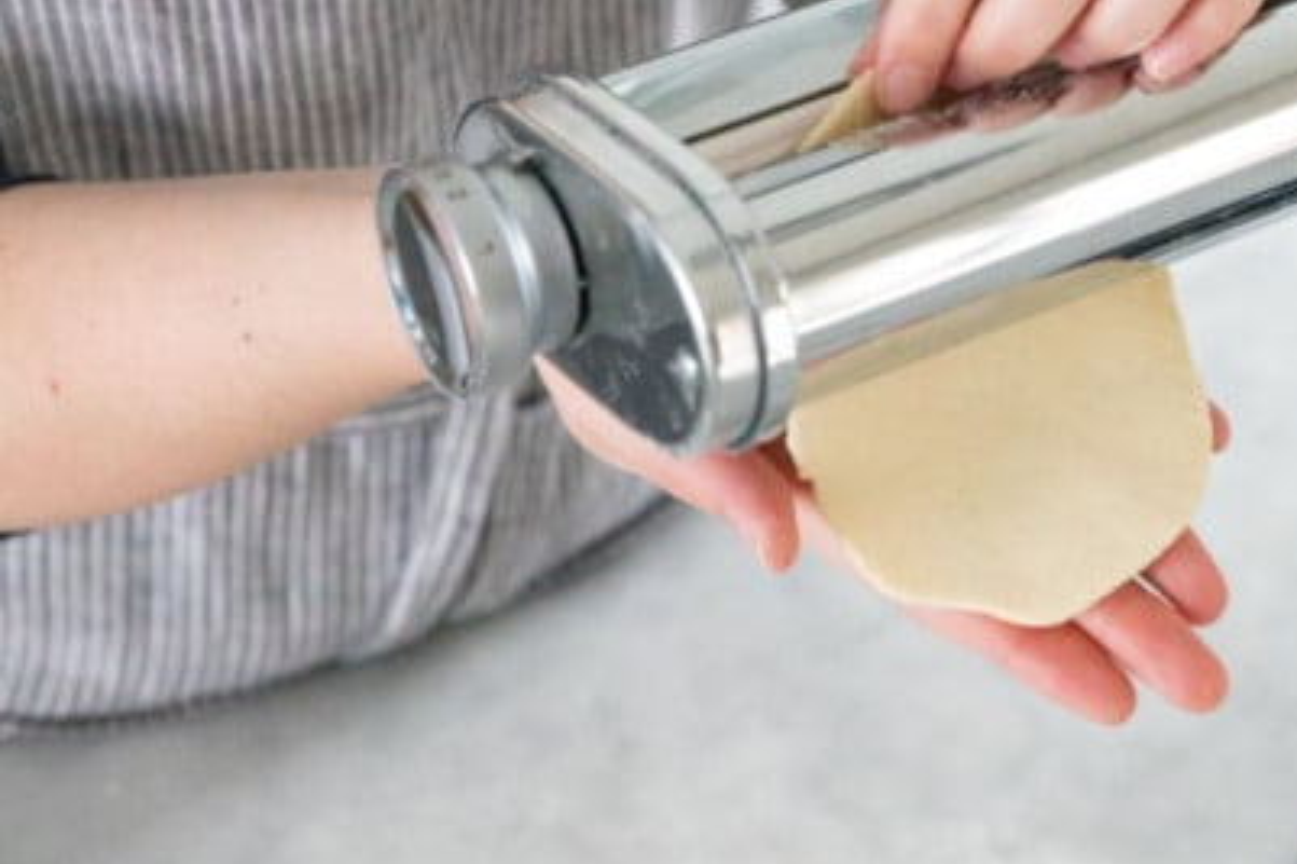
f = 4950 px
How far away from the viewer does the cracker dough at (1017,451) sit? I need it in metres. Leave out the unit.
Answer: 1.111
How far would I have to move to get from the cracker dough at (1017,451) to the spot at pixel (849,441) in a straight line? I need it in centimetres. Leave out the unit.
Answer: 4.2
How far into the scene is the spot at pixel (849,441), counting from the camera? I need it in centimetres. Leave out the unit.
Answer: 109.2
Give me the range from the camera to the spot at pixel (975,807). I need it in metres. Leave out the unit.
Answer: 1.385
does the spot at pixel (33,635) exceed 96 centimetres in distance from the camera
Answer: yes
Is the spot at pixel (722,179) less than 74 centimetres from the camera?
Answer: no
